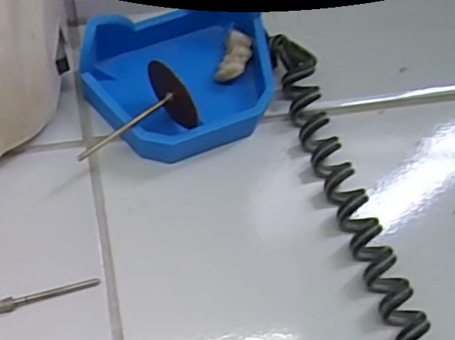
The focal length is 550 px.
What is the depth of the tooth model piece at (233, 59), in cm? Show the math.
Endpoints: (238, 30), (222, 82)
Real size ≈ 2.4 cm
Size in the image = √((238 - 222)² + (82 - 30)²) = 54 px
Distance from the camera = focal length × real size / size in the image = 550 × 2.4 / 54 = 24.4 cm
